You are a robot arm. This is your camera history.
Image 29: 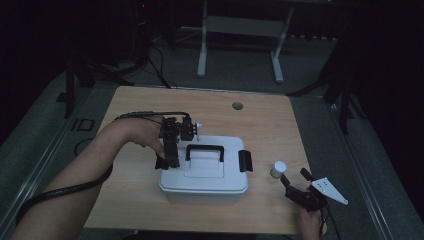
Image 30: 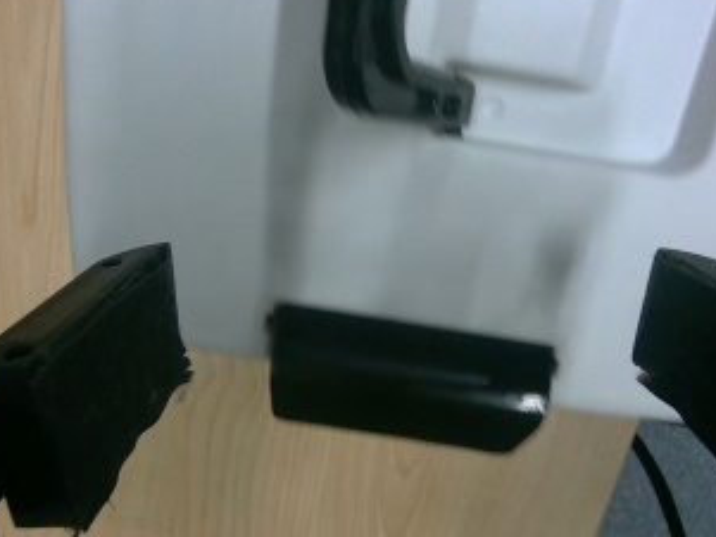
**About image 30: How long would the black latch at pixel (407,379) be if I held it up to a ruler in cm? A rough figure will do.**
7

